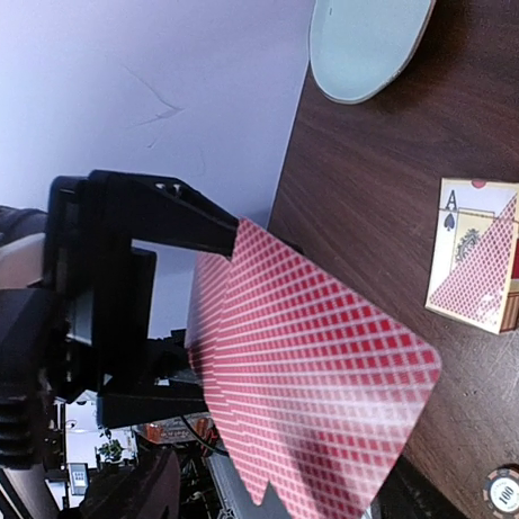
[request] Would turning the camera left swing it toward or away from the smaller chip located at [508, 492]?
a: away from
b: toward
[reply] a
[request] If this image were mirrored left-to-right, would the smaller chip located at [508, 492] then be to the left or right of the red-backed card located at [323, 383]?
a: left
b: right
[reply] a
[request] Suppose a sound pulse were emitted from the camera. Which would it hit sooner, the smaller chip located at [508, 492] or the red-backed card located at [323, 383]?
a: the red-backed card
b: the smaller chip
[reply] a
